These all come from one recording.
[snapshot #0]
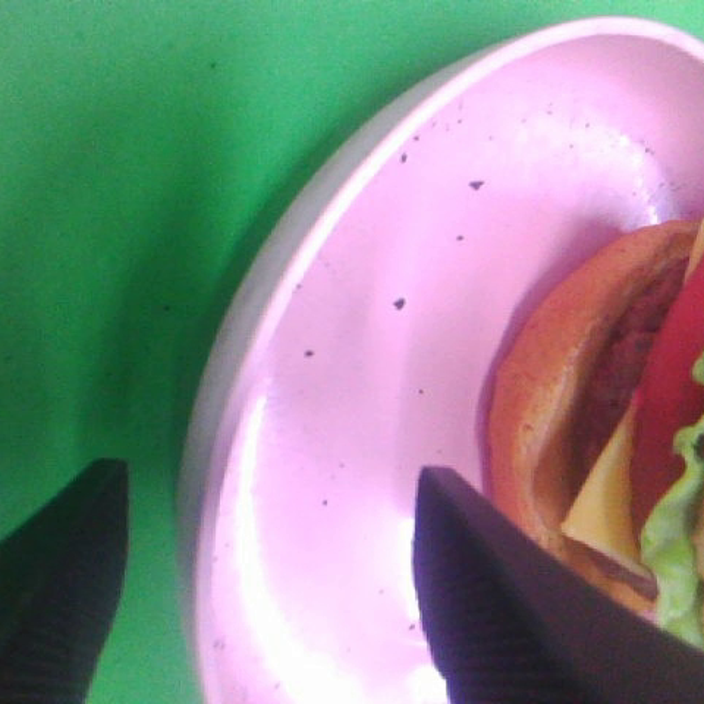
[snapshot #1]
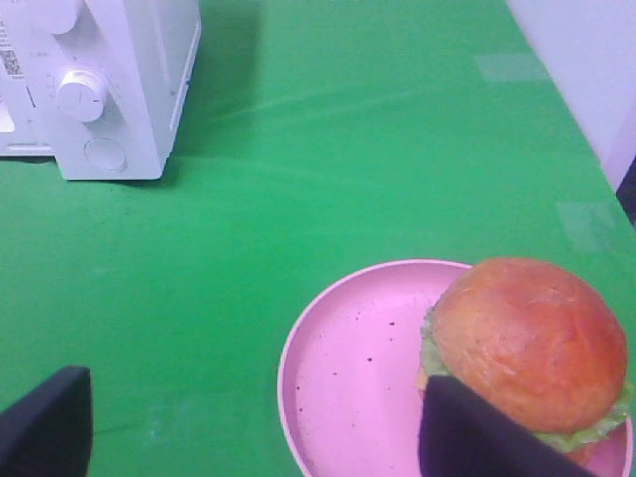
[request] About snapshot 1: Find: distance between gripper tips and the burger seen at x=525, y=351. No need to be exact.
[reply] 234 mm
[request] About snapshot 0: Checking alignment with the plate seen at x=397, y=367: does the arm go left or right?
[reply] right
